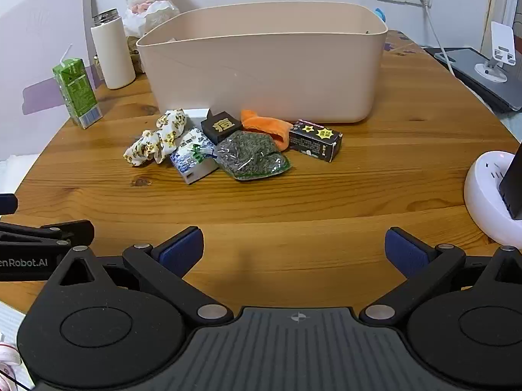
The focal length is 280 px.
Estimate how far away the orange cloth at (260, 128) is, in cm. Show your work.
True span ≈ 5.5 cm
Opposite edges: (241, 123), (289, 138)
Apparent span = √((289 − 241)² + (138 − 123)²) = 50 px
Distance from the camera = focal length × true span ÷ apparent span = 280 × 5.5 ÷ 50 = 30.8 cm
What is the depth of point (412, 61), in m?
0.534
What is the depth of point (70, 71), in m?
0.305
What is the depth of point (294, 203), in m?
0.257
